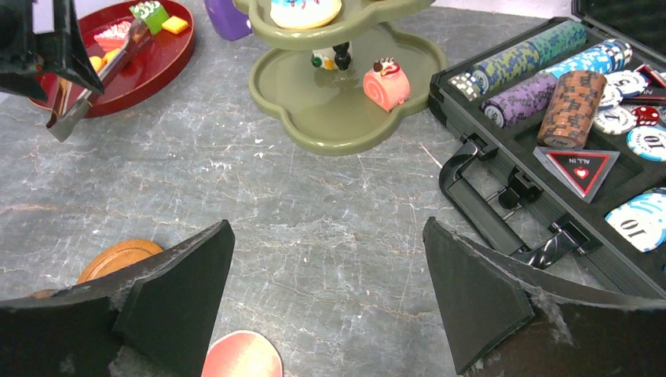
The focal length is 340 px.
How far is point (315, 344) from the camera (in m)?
0.310
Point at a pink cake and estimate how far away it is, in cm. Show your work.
Position in the image: (387, 88)
Opposite edges: (372, 68), (402, 102)
Size in pixels = sqrt((402 - 372)**2 + (102 - 68)**2) = 45 px
Physical size ~ 5.6 cm
Distance from the camera = focal length * physical size / size in pixels = 340 * 5.6 / 45 = 42.3 cm
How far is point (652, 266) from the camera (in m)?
0.259
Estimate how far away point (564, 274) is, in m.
0.311
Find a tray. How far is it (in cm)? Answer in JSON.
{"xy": [153, 68], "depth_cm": 56.9}
